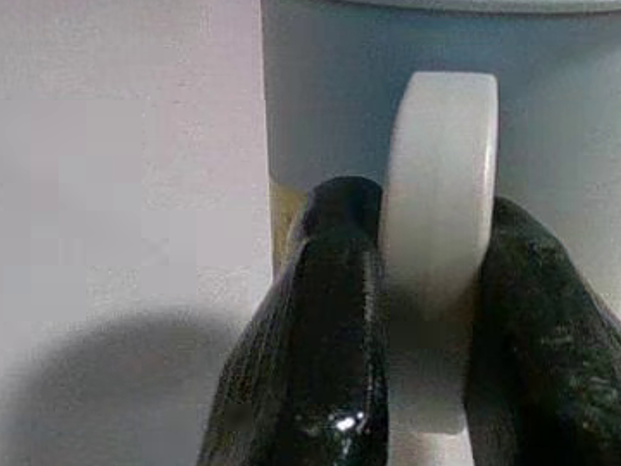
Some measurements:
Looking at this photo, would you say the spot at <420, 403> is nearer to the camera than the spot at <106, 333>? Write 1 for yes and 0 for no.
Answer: 1
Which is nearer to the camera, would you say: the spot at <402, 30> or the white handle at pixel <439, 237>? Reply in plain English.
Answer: The white handle at pixel <439, 237> is closest.
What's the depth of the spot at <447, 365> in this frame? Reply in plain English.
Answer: Around 8.1 centimeters.
